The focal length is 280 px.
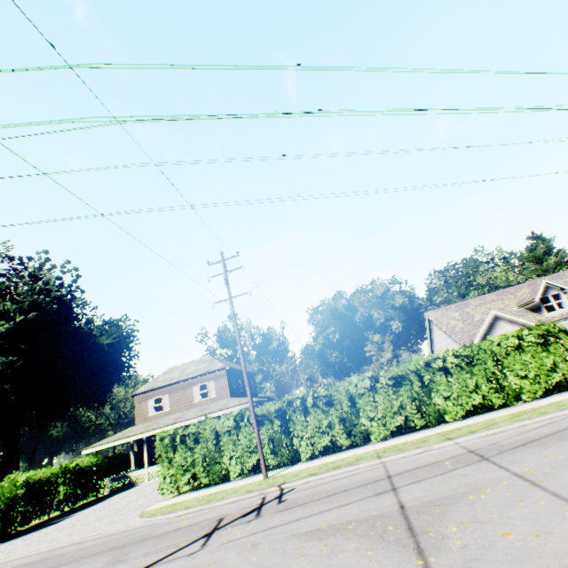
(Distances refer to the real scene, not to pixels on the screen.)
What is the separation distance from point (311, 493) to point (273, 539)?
2.99 m

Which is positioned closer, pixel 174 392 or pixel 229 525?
pixel 229 525

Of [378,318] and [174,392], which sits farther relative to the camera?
[378,318]

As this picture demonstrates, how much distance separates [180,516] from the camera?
1105 cm

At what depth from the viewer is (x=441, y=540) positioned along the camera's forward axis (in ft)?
15.8

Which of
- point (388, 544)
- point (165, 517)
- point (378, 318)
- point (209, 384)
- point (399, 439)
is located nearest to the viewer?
point (388, 544)

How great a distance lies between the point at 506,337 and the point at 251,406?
43.3 ft

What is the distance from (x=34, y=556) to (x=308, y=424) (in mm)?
11961

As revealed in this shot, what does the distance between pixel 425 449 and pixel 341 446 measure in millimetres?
6409

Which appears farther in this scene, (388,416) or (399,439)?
(388,416)

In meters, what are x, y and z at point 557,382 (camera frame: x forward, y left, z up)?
(13.41, -12.92, -4.67)

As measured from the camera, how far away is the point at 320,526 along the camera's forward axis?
6637 millimetres

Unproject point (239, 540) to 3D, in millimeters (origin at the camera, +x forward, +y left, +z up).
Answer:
(7195, 1136, -6487)

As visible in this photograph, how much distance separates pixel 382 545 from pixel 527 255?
86.7 m

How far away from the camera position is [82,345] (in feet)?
145

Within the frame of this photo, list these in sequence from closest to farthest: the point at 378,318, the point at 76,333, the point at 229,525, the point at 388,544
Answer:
1. the point at 388,544
2. the point at 229,525
3. the point at 76,333
4. the point at 378,318

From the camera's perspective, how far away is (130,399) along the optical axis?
71562mm

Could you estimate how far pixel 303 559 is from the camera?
544 cm

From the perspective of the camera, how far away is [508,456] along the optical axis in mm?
7645

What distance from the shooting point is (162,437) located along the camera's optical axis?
15.8 m

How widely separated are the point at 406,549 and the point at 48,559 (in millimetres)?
12874

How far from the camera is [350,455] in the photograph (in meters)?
12.5

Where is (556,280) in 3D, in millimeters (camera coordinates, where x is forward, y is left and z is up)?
(27781, -26609, 391)
